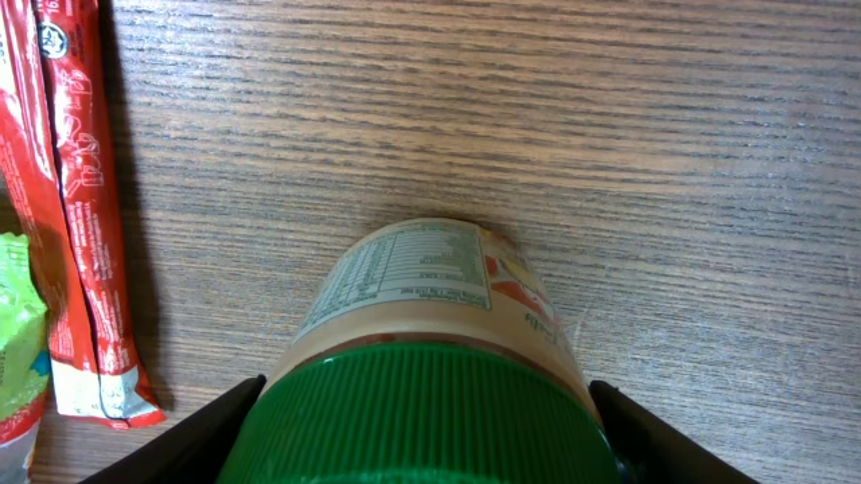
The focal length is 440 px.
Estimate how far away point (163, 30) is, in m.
0.109
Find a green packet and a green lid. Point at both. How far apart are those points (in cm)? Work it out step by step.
Green packet: at (22, 307), depth ≈ 12.5 cm
Green lid: at (398, 412), depth ≈ 5.2 cm
Difference across the image ≈ 11.3 cm
Depth difference = 12.5 − 5.2 = 7.3 cm
Total distance = √(difference across the image² + depth difference²) = √(11.3² + 7.3²) = 13.5 cm
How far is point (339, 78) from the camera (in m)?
0.111
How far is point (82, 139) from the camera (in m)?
0.112
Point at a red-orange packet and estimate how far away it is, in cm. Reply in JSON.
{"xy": [124, 408], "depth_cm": 14.2}
